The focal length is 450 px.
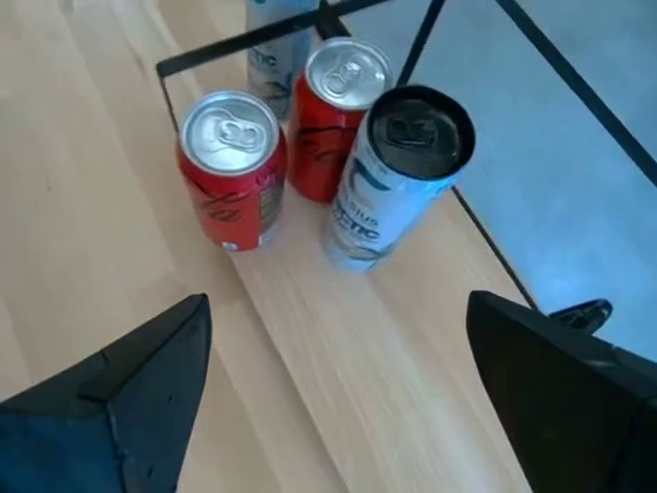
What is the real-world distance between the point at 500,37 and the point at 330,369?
1.654 metres

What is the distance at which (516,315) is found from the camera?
0.316 ft

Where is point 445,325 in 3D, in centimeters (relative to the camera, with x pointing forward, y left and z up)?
(36.1, -9.1, -6.2)

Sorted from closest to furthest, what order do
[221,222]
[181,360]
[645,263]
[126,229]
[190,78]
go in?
[181,360]
[221,222]
[126,229]
[190,78]
[645,263]

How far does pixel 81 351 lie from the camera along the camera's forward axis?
347 millimetres

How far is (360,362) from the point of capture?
339mm

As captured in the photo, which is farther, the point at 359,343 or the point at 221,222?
the point at 359,343

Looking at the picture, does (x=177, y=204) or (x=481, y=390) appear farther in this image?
(x=177, y=204)

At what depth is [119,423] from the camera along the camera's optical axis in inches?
2.34

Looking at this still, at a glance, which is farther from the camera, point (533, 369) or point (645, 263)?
point (645, 263)

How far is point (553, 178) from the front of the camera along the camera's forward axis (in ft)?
4.865

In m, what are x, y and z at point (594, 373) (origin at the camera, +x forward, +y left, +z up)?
(0.073, -0.042, -0.020)

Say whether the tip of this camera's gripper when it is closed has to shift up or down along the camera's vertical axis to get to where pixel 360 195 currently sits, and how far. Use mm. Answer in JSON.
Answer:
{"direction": "up", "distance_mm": 47}

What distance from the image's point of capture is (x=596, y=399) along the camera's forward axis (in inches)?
2.81

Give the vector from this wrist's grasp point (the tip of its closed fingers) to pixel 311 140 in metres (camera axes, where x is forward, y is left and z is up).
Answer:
(0.187, 0.015, 0.089)

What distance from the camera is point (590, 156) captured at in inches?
60.32

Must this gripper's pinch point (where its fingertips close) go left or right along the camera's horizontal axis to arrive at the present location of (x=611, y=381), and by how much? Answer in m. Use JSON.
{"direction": "right", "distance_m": 0.040}

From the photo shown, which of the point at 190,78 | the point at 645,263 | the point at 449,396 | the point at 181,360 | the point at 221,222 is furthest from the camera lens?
the point at 645,263

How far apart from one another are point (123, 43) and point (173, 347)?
47.5 cm

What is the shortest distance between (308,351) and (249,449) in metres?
0.094

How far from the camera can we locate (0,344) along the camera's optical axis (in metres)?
0.338

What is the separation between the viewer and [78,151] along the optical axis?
1.323ft

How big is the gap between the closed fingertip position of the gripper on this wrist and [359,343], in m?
0.241

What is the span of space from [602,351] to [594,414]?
0.015 meters

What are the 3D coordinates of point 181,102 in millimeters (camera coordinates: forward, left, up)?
(438, 147, 144)

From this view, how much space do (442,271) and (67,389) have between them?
34.2 centimetres

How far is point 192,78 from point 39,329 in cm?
27.7
